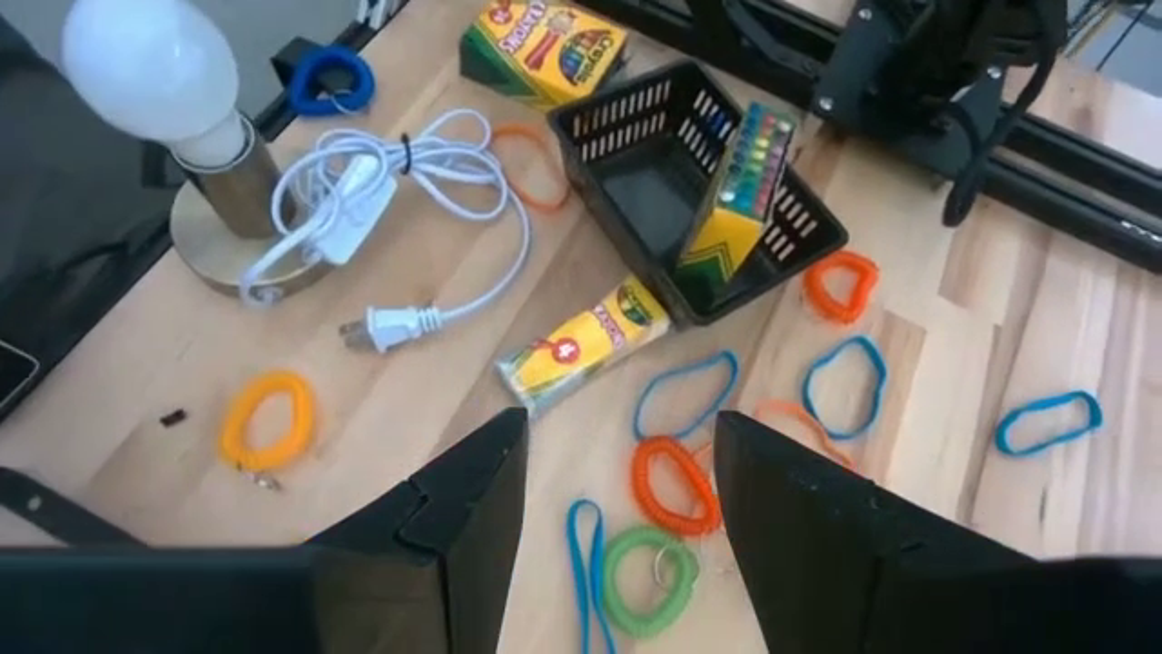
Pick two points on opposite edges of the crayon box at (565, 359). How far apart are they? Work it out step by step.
Physical size: about 9.5 cm
Opposite edges: (514, 394), (654, 299)
Size in pixels = sqrt((654 - 514)^2 + (394 - 299)^2) = 169 px
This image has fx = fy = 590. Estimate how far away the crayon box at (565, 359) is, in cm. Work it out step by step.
Depth = focal length * physical size / size in pixels = 590 * 9.5 / 169 = 33.2 cm
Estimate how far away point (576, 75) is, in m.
0.390
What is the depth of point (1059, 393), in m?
0.367
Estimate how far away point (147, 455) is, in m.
0.297
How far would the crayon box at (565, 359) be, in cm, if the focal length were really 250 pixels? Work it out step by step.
Depth = focal length * physical size / size in pixels = 250 * 9.5 / 169 = 14.1 cm
